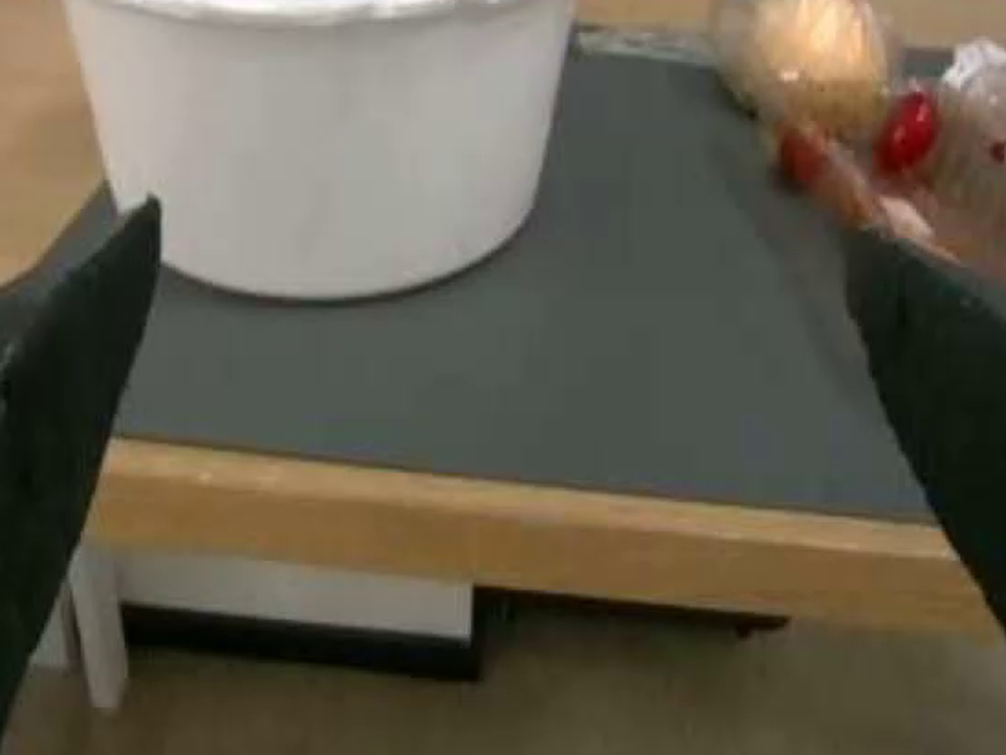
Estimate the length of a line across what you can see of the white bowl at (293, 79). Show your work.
True size ≈ 18.7 cm
Edges: (85, 79), (557, 79)
Size in the image = 557 - 85 = 472 px
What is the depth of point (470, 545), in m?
0.30
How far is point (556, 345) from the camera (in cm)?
34.5
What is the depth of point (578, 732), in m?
1.19
